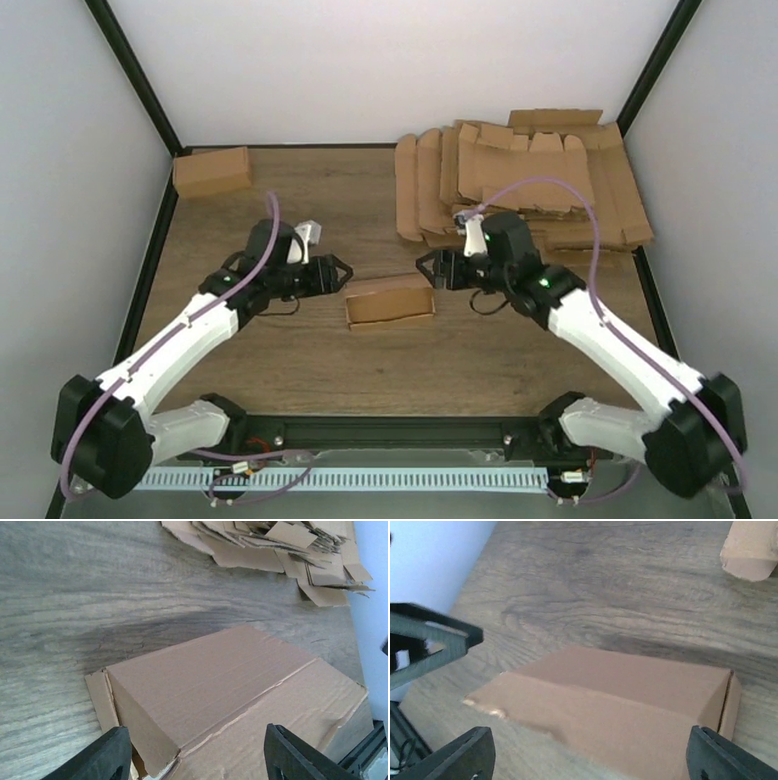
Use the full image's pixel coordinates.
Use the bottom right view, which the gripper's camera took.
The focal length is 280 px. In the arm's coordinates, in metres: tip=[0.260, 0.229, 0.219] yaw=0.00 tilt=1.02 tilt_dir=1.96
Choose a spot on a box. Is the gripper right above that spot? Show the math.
Box: pixel (616, 708)
Where the gripper would land: (652, 755)
Error right in the picture ≈ -0.028 m
Error up in the picture ≈ 0.032 m
Picture right, in the arm's axes = (cos(yaw), sin(yaw)) = (cos(0.00), sin(0.00)) = (1.000, 0.000)
Picture up, in the arm's axes = (-sin(yaw), cos(yaw)) = (0.000, 1.000)
Move = error right × picture right + error up × picture up = -0.028 × (1.000, 0.000) + 0.032 × (0.000, 1.000) = (-0.028, 0.032) m
Goal = tip + move = (0.260, 0.229) + (-0.028, 0.032) = (0.232, 0.261) m
Length of the move = √((-0.028)² + 0.032²) = 0.043 m
Lined up (within 0.02 m)? 0.043 ≥ 0.02, so no
